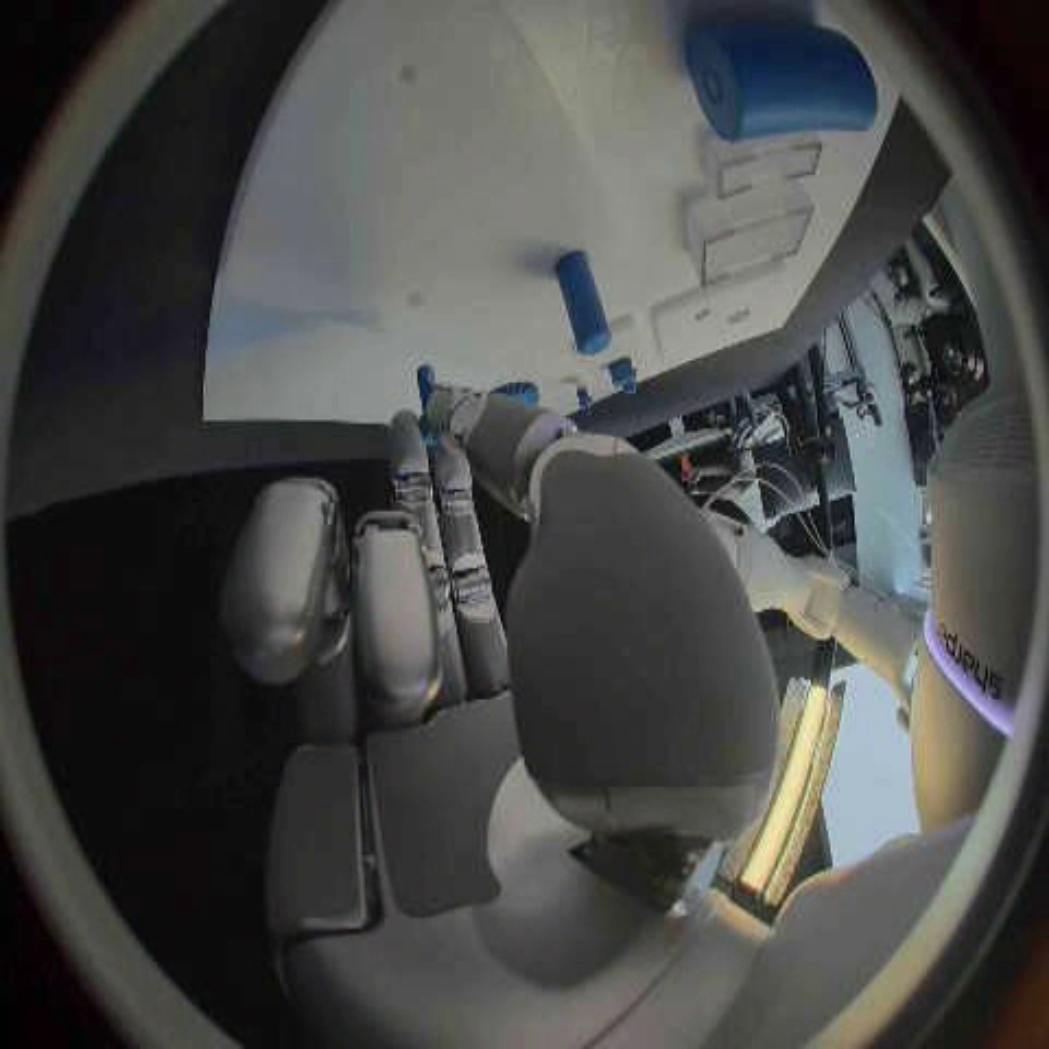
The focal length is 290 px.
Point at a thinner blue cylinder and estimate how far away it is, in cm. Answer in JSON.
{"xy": [580, 296], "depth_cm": 11.3}
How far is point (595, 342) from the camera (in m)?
0.114
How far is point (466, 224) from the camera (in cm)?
9.3
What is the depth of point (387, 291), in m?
0.111
